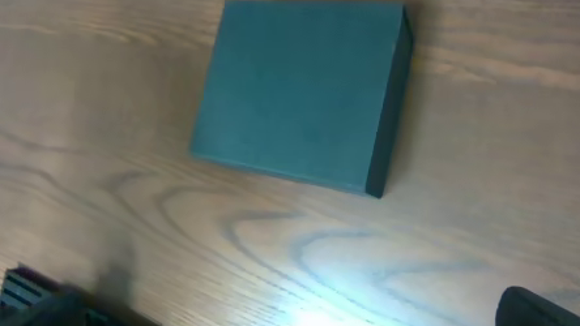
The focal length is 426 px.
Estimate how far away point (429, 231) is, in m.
0.43
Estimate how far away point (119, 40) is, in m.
0.65
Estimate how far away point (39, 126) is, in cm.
69.8
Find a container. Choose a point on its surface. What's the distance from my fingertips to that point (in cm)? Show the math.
Where the fingertips would meet: pixel (282, 321), depth ≈ 9.5 cm
Container: pixel (304, 93), depth ≈ 41.8 cm
Forward = object depth - fingertip depth = 41.8 - 9.5 = 32.3 cm
Right of the fingertips ≈ 2.1 cm
Down from the fingertips ≈ -10.7 cm
Straight-line distance = √(forward² + right² + down²) = √(32.3² + 2.1² + (-10.7)²) = 34.1 cm
